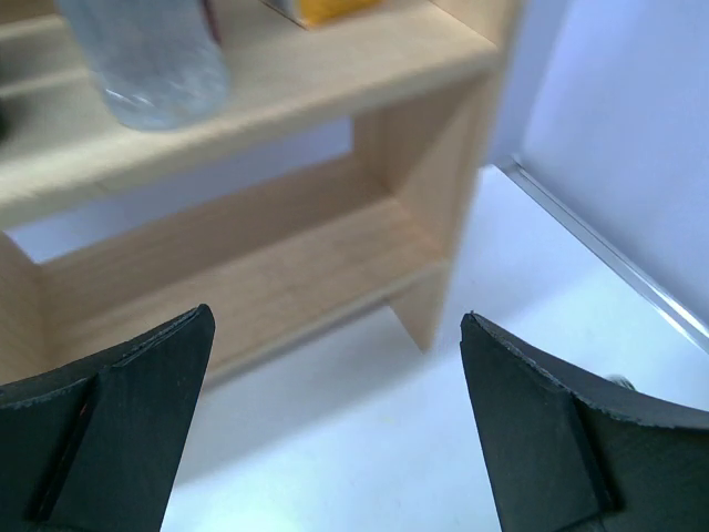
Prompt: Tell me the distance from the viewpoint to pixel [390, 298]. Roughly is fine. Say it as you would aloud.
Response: sixty-four centimetres

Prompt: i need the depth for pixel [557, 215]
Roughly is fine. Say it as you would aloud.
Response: seventy-eight centimetres

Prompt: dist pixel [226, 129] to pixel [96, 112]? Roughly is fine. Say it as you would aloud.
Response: seven centimetres

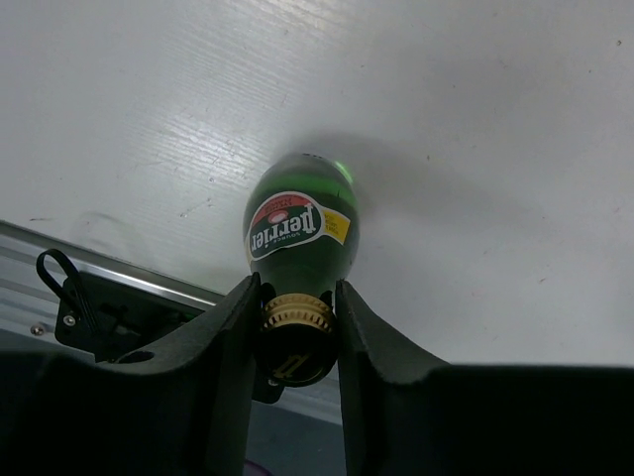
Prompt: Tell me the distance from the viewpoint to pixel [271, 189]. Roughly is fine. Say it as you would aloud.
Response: twenty centimetres

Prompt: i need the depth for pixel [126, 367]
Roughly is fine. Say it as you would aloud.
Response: three centimetres

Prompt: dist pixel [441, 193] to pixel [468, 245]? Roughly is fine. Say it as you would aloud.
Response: five centimetres

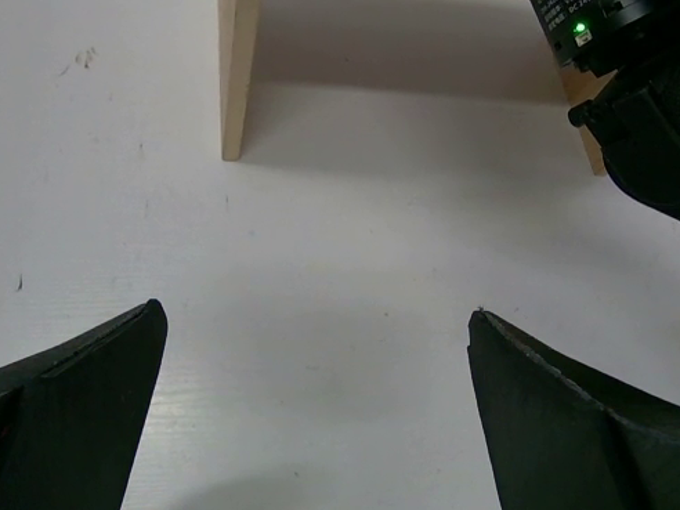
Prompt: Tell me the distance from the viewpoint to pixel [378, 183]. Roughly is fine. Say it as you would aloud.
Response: fifty centimetres

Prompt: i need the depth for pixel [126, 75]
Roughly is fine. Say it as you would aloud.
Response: forty-eight centimetres

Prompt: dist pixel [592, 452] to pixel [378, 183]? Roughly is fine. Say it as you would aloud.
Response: forty-three centimetres

